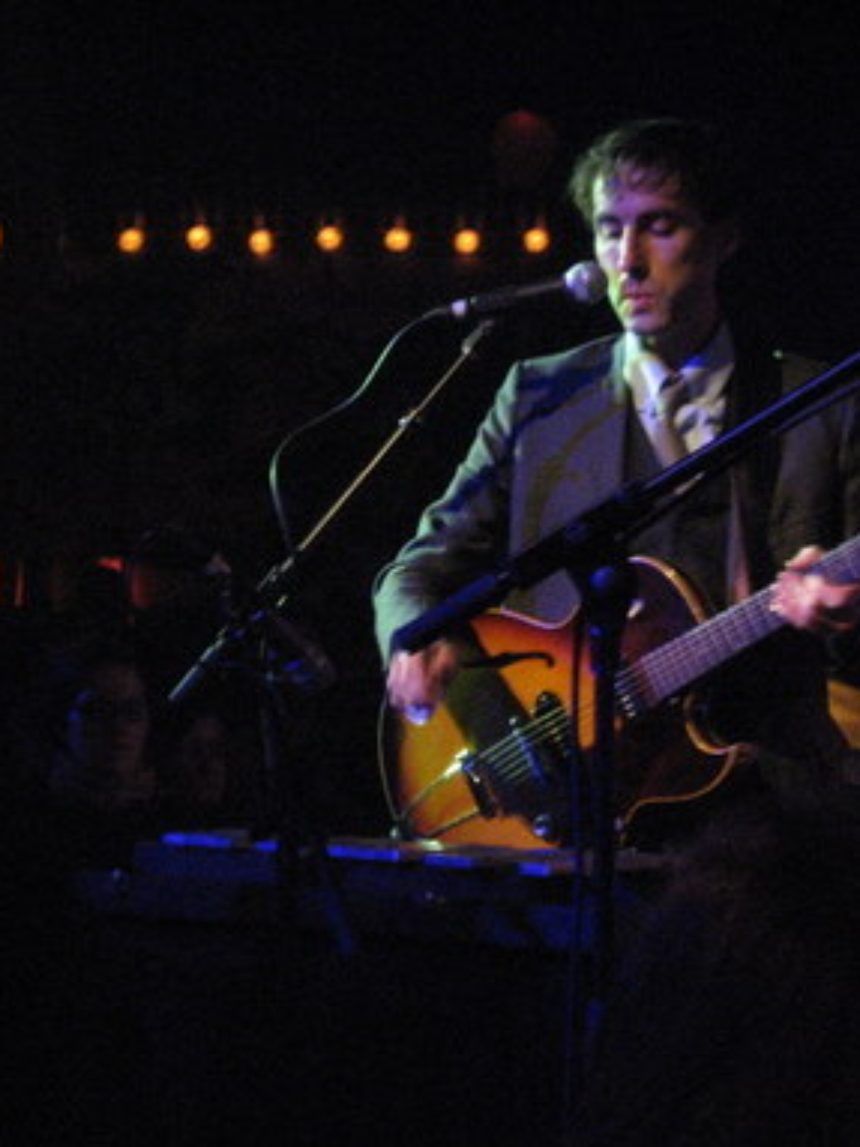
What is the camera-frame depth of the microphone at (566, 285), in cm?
356.1
